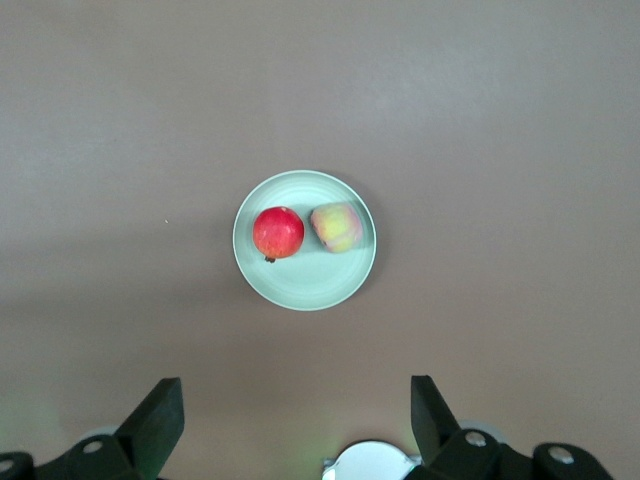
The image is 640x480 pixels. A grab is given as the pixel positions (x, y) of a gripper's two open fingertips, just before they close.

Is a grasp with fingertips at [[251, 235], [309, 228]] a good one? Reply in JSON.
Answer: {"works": true}

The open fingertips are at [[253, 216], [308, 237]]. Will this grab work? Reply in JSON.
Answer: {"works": true}

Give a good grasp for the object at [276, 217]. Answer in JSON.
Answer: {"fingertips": [[256, 211], [301, 251]]}

